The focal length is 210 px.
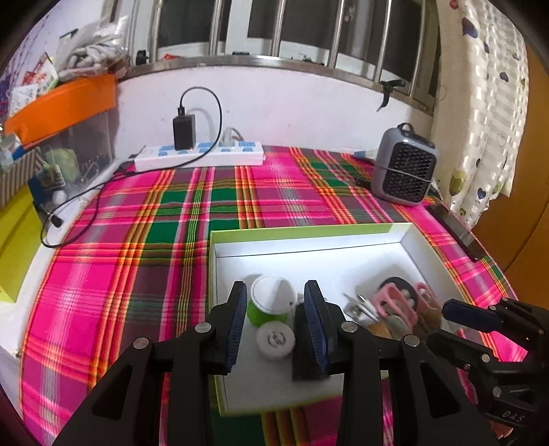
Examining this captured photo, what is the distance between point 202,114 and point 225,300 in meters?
0.422

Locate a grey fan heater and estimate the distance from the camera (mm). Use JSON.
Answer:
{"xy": [403, 168], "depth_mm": 297}

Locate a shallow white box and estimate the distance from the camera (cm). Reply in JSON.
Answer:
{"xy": [309, 261], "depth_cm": 21.7}

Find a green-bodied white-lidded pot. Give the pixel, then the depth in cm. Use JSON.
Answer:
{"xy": [271, 302], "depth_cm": 14.1}

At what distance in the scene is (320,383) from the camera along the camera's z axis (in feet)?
0.410

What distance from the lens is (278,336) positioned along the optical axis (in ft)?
0.441

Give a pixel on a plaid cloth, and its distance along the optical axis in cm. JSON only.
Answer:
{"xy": [144, 240], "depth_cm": 21.2}

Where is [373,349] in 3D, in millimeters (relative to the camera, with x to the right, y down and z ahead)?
(36, 42, 62)

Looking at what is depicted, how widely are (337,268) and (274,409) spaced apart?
0.151m

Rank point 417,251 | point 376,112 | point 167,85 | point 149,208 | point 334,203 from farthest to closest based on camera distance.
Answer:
1. point 376,112
2. point 167,85
3. point 334,203
4. point 149,208
5. point 417,251

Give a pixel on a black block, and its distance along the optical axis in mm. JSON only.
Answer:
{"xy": [304, 357], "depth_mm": 125}

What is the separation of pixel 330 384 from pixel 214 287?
12.1cm

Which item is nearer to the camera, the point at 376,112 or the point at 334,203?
the point at 334,203

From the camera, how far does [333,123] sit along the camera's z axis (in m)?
0.473

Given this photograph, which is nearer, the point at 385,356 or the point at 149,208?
the point at 385,356

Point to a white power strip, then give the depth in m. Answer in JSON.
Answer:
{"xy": [229, 157], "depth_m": 0.367}

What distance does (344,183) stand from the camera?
0.370 meters

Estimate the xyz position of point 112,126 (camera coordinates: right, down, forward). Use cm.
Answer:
(-39.9, -26.2, 35.3)

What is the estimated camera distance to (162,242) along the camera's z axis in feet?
0.704

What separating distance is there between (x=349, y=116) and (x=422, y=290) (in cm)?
46.2

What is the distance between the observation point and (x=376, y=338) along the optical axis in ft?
0.238

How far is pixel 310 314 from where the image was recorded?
9.7 cm

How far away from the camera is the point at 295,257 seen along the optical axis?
218 millimetres
